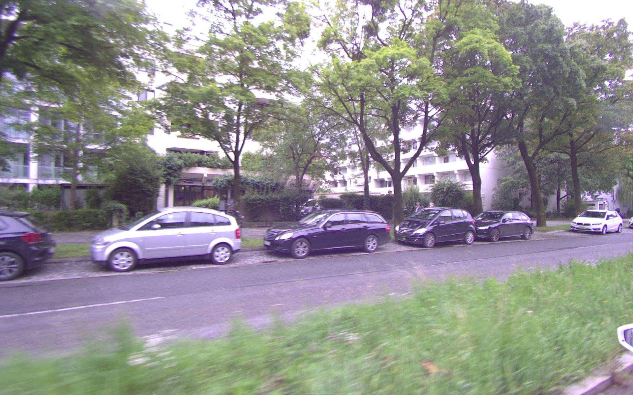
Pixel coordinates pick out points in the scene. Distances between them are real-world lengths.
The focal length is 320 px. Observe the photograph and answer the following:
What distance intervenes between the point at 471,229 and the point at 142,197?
58.2 ft

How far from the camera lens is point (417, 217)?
14.0 meters

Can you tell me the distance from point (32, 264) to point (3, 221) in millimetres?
1067

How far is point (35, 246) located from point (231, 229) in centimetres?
435

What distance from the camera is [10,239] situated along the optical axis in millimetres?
6921

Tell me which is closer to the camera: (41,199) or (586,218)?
(586,218)

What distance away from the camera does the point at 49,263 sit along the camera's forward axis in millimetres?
8356

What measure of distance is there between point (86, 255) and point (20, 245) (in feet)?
7.03

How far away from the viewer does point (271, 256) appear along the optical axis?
1011 cm

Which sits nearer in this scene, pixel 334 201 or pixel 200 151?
pixel 334 201

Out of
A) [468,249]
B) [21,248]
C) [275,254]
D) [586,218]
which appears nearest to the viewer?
[21,248]

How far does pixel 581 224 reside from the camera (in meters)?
21.9

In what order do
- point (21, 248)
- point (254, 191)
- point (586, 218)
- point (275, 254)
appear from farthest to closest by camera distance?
point (586, 218), point (254, 191), point (275, 254), point (21, 248)

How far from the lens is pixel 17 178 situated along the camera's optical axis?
25663mm

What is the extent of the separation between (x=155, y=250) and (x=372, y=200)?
19319mm

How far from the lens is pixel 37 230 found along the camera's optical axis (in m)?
7.58

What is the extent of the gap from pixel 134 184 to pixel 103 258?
1192 centimetres

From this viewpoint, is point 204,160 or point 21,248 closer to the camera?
point 21,248

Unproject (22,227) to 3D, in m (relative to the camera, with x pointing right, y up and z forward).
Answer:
(-6.54, -0.59, 7.17)

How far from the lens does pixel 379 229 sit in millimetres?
12095

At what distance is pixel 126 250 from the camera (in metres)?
8.00

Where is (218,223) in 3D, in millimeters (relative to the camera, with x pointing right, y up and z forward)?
(-2856, -638, 9195)

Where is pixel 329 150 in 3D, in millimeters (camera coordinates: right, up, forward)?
(767, 3339, 23032)
